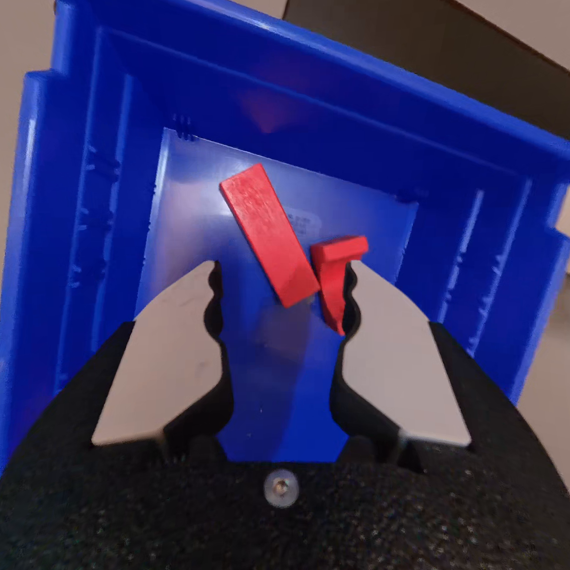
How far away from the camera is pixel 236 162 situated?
0.191 meters

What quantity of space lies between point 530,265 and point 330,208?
0.118m

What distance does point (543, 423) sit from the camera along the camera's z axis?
295 mm

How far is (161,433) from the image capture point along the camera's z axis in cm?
6.0

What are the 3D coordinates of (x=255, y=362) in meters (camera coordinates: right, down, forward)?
(-0.023, 0.059, 0.220)

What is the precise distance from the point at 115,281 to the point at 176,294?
77mm

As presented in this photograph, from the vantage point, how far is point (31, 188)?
3.50 inches

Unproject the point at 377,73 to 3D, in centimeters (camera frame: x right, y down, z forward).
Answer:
(3.2, -7.3, 10.3)

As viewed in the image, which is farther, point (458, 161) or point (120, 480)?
point (458, 161)

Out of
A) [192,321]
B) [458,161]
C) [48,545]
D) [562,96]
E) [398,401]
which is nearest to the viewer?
[48,545]

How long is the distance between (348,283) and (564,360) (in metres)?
0.305

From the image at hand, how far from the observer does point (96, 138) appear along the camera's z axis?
0.374 ft

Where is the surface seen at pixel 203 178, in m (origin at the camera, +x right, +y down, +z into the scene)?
(-0.053, -0.069, 0.189)

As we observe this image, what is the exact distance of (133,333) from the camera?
85 millimetres

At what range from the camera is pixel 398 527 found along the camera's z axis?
0.044m

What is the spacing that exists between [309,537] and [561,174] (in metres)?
0.178

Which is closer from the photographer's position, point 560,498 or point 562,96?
point 560,498

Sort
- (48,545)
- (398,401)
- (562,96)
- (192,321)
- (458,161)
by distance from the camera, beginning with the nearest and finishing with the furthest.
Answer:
(48,545) → (398,401) → (192,321) → (458,161) → (562,96)

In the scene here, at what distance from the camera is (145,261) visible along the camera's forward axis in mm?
191

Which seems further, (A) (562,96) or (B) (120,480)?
(A) (562,96)

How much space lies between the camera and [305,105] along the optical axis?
0.128 metres

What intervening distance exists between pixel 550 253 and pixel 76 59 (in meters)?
0.204
